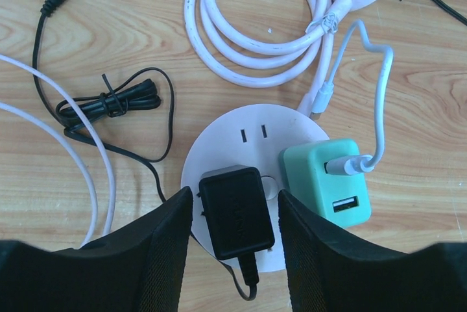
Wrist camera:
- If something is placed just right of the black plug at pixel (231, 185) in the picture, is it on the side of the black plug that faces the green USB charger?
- Yes
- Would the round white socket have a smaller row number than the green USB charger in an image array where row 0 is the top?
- Yes
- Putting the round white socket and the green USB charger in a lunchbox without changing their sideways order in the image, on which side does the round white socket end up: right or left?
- Left
